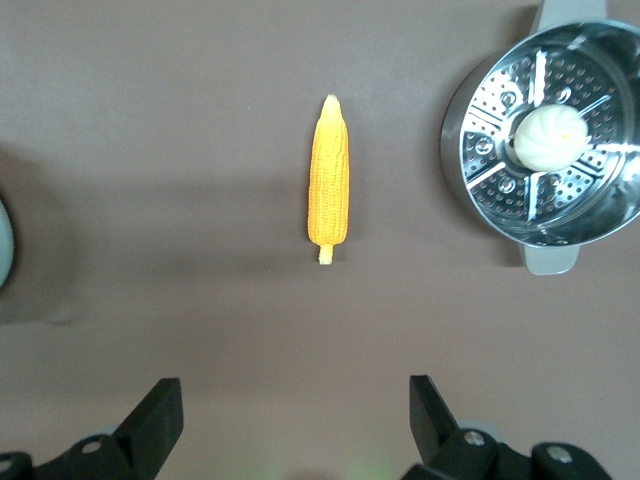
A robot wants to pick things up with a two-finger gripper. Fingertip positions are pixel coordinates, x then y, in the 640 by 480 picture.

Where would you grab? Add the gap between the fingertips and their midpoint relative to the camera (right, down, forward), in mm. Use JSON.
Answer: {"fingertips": [[540, 176], [552, 100]], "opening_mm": 90, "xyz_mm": [273, -124, 467]}

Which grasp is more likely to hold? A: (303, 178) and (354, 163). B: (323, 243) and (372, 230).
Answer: A

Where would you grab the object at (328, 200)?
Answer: [[302, 182], [355, 182]]

